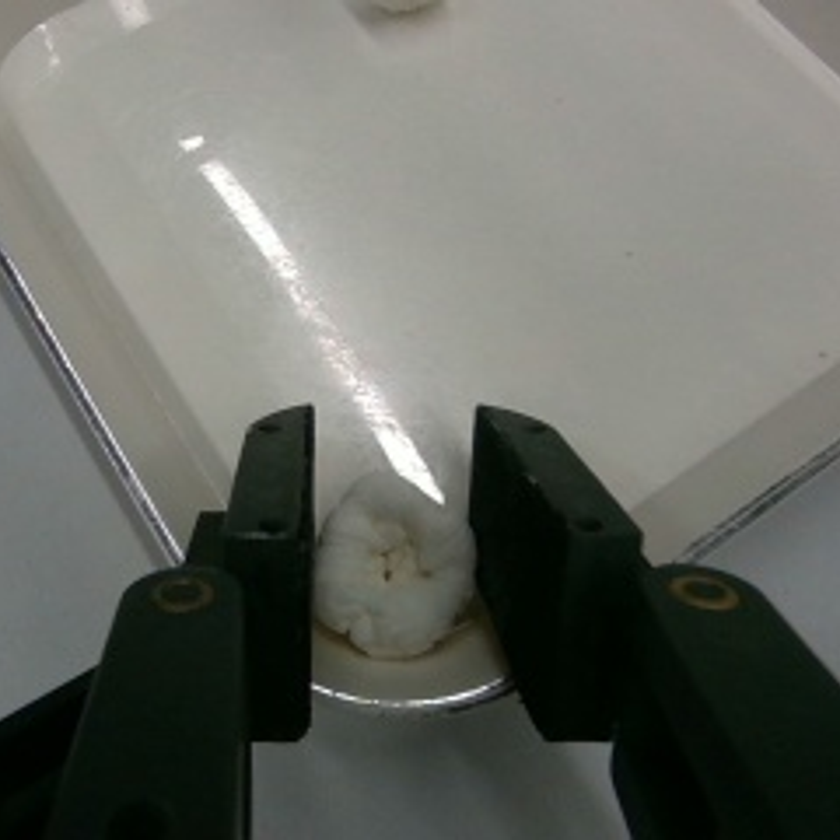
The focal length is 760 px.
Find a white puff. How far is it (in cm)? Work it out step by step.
Pixel: (393, 565)
Endpoints: (327, 525), (456, 616)
Apparent size = √((456 - 327)² + (616 - 525)²) = 158 px
Actual size ≈ 1.8 cm
Distance from the camera = focal length × actual size / apparent size = 760 × 1.8 / 158 = 8.7 cm
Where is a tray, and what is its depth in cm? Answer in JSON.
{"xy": [666, 222], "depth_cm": 12.8}
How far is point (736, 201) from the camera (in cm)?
12.9
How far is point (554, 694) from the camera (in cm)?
7.1
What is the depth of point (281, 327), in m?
0.12
